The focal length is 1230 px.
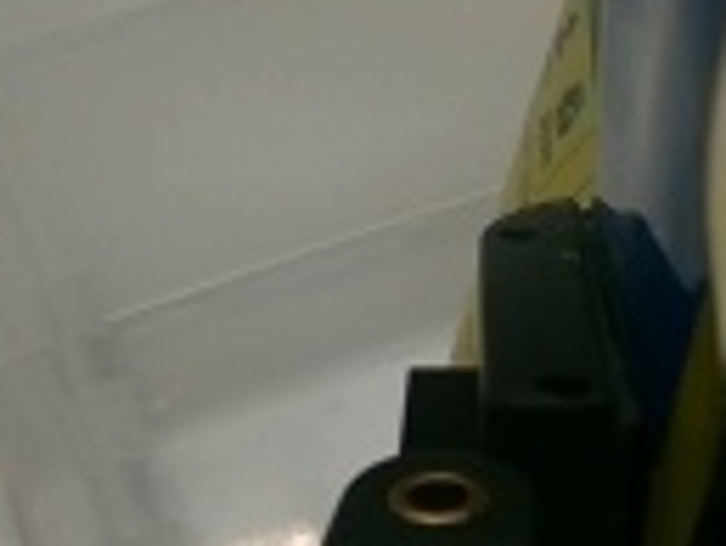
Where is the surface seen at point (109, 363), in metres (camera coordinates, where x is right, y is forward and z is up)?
(-0.042, 0.212, -0.015)

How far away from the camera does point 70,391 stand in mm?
207

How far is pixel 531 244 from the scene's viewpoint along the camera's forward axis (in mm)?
107

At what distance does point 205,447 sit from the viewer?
0.206m

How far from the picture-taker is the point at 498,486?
7.4 cm

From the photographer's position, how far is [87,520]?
0.641 feet

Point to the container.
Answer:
(216, 70)

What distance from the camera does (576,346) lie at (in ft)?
0.284

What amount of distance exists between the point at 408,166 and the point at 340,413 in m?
0.050

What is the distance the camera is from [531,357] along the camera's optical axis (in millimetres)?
86

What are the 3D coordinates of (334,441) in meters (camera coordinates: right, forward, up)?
(-0.004, 0.207, -0.028)

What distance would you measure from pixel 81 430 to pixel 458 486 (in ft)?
0.457

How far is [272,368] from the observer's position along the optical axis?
8.40 inches
